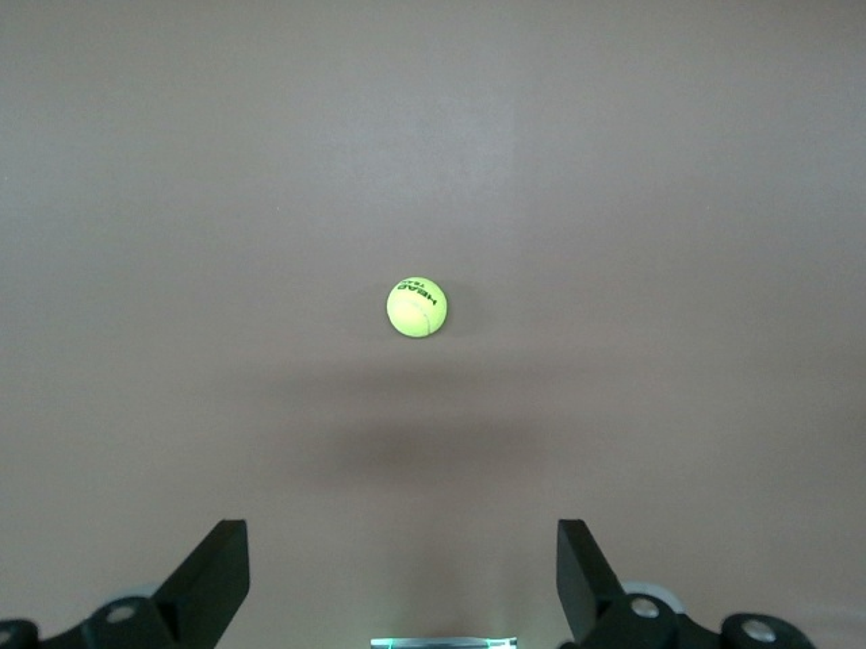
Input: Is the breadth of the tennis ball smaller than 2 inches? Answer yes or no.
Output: no
